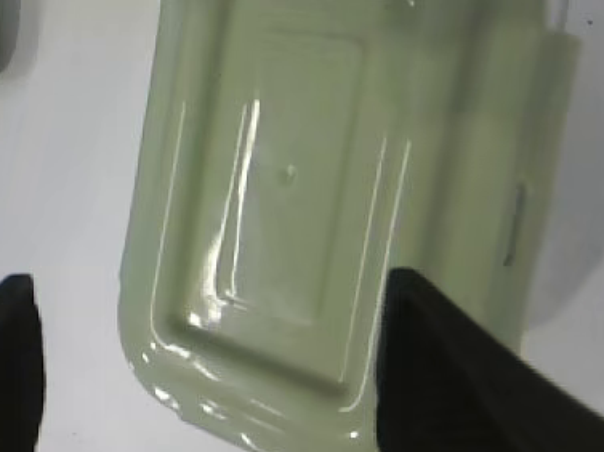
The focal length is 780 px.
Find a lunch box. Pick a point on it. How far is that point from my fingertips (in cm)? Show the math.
Where the fingertips would meet: pixel (204, 324), depth ≈ 12.1 cm
Lunch box: pixel (337, 181), depth ≈ 19.2 cm
Ahead = object depth - fingertip depth = 19.2 - 12.1 = 7.1 cm
Right of the fingertips ≈ 3.2 cm
Down from the fingertips ≈ -2.0 cm
Straight-line distance = √(ahead² + right² + down²) = √(7.1² + 3.2² + (-2.0)²) = 8.0 cm
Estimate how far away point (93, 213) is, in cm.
31.6
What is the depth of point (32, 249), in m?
0.335
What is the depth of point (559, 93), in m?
0.188
